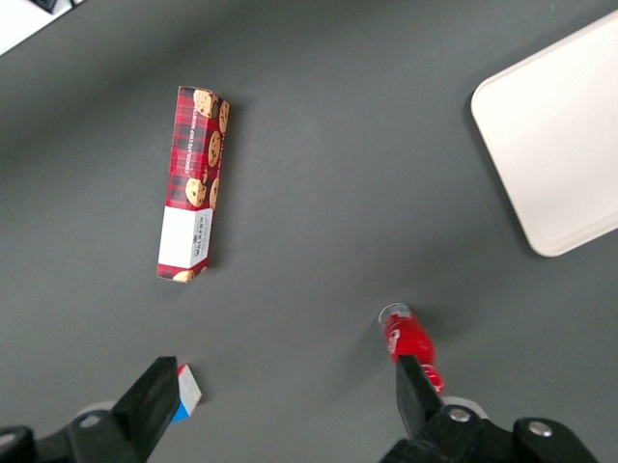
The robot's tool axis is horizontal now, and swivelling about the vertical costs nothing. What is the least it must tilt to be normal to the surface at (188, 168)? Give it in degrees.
roughly 88 degrees
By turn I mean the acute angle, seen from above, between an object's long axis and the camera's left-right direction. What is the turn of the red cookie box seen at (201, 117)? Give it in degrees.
roughly 81 degrees
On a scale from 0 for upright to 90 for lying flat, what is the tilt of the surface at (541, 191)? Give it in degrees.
roughly 89 degrees
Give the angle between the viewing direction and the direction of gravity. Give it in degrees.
roughly 8 degrees
